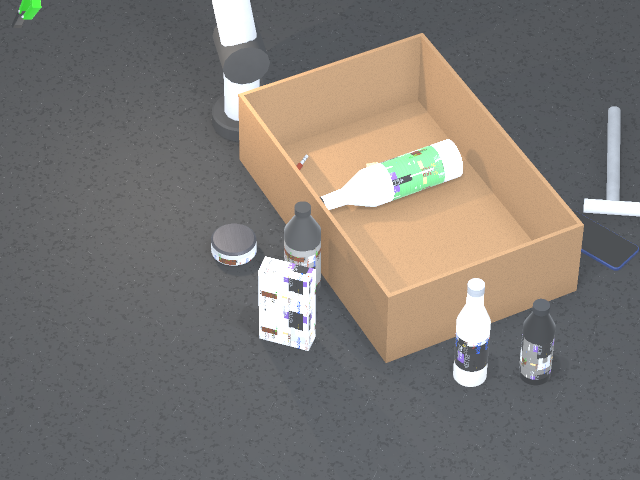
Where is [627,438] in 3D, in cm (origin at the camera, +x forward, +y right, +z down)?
(429.6, 53.6, 34.6)

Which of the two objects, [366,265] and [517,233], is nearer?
[366,265]

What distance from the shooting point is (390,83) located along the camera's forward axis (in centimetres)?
484.6

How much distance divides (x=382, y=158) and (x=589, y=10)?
0.634m

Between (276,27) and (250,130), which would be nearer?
(250,130)

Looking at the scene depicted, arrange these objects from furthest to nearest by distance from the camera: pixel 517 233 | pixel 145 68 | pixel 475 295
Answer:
1. pixel 145 68
2. pixel 517 233
3. pixel 475 295

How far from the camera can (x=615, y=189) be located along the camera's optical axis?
4.705m

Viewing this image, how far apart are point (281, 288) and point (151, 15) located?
0.978 m

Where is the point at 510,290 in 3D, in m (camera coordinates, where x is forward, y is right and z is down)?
(4.453, 0.344, 0.091)

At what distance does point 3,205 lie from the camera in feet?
15.421

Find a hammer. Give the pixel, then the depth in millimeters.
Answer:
(612, 175), 4733 millimeters

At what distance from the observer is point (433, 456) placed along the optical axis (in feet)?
13.991

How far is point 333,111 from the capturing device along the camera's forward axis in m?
4.820

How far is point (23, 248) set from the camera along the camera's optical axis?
4.619 metres

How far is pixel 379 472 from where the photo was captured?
166.86 inches

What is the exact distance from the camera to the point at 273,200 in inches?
184.67

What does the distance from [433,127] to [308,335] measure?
0.647 metres

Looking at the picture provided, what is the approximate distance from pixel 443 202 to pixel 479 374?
46.8cm
